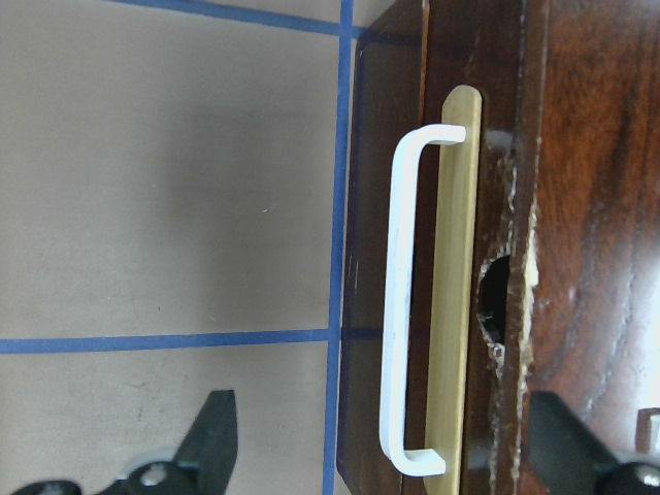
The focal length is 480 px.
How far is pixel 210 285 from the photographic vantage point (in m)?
0.36

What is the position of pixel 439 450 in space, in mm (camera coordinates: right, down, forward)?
(51, 103, 244)

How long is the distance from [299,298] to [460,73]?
0.21 metres

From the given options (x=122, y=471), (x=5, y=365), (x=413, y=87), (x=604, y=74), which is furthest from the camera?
(x=122, y=471)

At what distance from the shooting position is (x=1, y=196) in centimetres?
31.5

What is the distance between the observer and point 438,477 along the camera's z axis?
0.805 ft

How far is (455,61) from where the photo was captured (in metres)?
0.24

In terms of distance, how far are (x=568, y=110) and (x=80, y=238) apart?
0.31m

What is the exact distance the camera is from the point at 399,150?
23.0 centimetres

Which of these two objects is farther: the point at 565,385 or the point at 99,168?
the point at 99,168

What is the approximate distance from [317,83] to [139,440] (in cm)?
30.0

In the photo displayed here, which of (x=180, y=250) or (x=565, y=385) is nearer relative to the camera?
(x=565, y=385)

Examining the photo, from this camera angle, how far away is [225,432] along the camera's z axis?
129 mm

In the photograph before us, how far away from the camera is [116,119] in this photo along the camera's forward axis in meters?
0.33

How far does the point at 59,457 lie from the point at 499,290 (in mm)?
325

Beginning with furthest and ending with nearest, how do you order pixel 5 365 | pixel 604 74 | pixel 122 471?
pixel 122 471 > pixel 5 365 > pixel 604 74

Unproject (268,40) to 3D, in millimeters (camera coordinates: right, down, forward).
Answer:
(-52, -153, 358)

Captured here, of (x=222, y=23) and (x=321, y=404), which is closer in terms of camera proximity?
(x=222, y=23)

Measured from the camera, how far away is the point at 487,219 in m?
0.22

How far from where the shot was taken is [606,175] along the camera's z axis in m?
0.20

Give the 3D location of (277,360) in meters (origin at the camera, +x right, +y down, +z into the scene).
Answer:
(-0.048, 0.090, 0.383)

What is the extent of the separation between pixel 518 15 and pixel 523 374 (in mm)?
146

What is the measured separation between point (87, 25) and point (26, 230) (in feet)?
0.47
